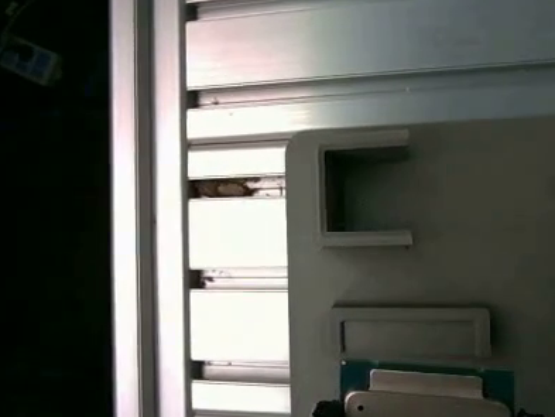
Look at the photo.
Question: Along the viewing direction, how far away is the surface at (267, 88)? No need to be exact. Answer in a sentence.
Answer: The distance from the camera to the surface at (267, 88) comes out to 24 centimetres.

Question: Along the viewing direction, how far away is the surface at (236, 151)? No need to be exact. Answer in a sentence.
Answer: The distance from the camera to the surface at (236, 151) comes out to 25 centimetres.

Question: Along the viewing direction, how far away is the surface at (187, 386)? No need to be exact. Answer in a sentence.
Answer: The distance from the camera to the surface at (187, 386) comes out to 24 centimetres.

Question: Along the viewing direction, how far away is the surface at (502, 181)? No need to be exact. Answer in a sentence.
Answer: The distance from the camera to the surface at (502, 181) comes out to 22 centimetres.

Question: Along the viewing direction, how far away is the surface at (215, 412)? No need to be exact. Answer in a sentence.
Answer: The distance from the camera to the surface at (215, 412) comes out to 24 centimetres.

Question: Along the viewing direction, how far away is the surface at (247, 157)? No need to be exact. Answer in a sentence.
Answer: The distance from the camera to the surface at (247, 157) comes out to 24 centimetres.

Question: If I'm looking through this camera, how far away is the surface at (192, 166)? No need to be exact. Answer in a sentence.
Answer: The distance from the camera to the surface at (192, 166) is 25 centimetres.

